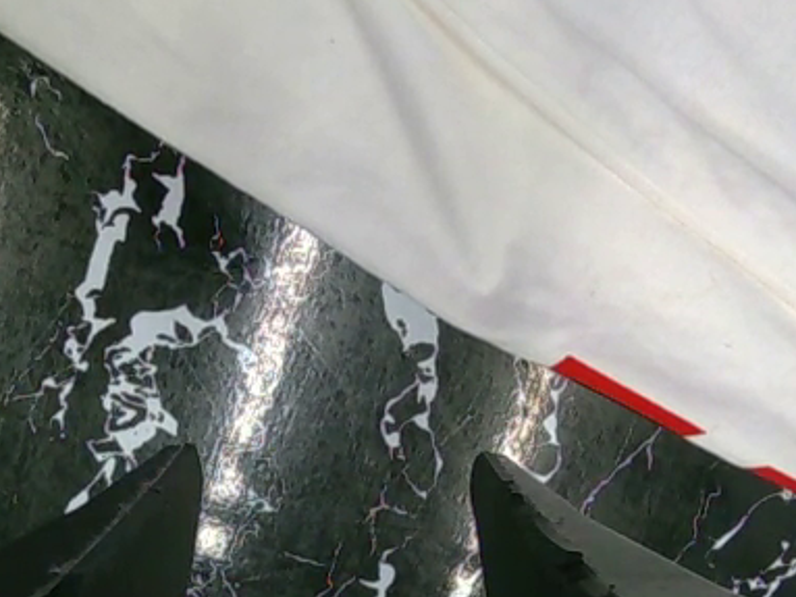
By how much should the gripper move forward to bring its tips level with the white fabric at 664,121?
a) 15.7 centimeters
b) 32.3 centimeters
a)
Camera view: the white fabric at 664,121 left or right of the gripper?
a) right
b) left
a)
